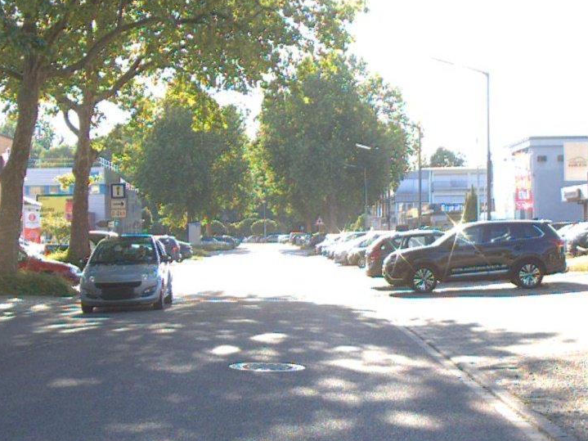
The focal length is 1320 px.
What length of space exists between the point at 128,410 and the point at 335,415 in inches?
70.9

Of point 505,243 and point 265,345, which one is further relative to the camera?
point 505,243

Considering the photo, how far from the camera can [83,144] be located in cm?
5076

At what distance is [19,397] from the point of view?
12769mm

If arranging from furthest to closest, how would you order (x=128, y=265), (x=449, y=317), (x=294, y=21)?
1. (x=294, y=21)
2. (x=128, y=265)
3. (x=449, y=317)

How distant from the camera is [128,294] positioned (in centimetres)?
2710

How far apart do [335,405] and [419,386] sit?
1.67 meters

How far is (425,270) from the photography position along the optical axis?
33301 millimetres

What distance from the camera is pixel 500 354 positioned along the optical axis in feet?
53.7

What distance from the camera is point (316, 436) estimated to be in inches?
404

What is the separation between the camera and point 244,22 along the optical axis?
133 ft

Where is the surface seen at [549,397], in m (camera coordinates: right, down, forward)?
(2.43, 1.60, 12.51)

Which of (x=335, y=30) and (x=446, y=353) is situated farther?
(x=335, y=30)

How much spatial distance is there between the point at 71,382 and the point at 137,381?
2.26 feet

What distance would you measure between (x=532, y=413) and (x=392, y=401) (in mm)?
1495

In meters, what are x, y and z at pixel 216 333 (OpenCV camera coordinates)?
(-1.15, 1.61, 19.73)

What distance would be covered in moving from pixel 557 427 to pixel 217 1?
82.1 feet

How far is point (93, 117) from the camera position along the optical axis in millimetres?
51131

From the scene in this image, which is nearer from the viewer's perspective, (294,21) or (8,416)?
(8,416)

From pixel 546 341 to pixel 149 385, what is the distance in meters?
6.49

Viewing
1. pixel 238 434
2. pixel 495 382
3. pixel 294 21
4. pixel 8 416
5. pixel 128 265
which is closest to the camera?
pixel 238 434

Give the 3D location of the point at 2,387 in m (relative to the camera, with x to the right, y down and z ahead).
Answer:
(-2.99, 1.63, 13.59)

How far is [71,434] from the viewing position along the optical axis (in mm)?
10275
